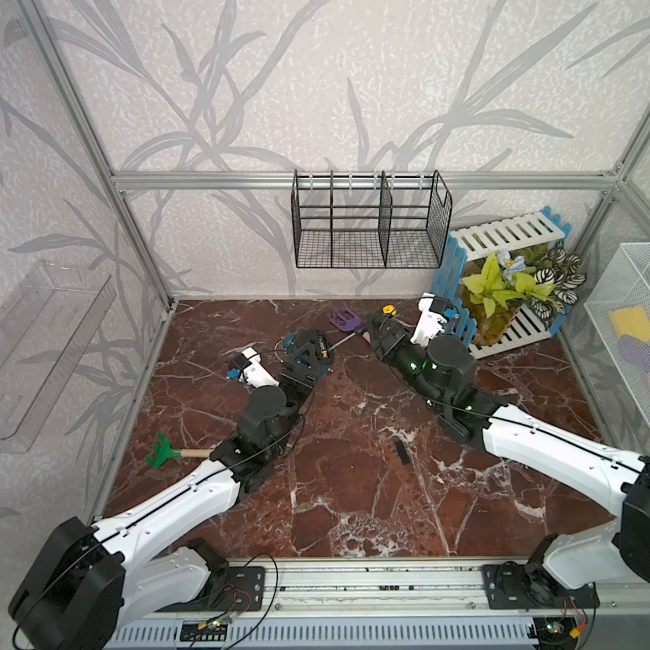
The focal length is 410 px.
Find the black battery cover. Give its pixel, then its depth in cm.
(402, 452), 93.1 cm
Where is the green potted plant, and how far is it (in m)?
(541, 280), 0.899 m
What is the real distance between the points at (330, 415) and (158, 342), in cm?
55.9
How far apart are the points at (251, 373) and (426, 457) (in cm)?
45.8
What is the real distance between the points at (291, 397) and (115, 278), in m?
0.64
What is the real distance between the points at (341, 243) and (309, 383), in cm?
53.1
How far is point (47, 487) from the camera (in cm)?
78.8
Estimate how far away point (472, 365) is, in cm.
56.6
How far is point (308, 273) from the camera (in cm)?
121.0
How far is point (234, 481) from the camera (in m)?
0.56
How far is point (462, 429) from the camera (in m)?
0.59
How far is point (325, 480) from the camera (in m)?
0.89
